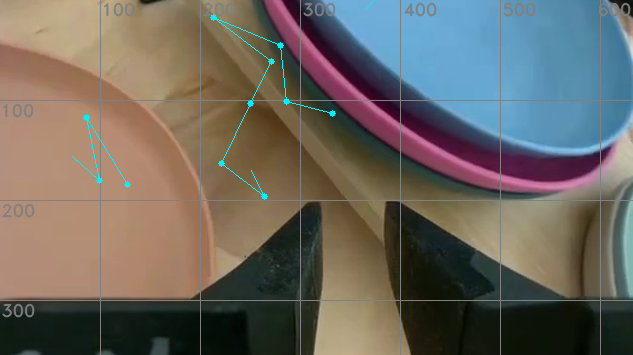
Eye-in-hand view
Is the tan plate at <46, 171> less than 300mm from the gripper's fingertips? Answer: yes
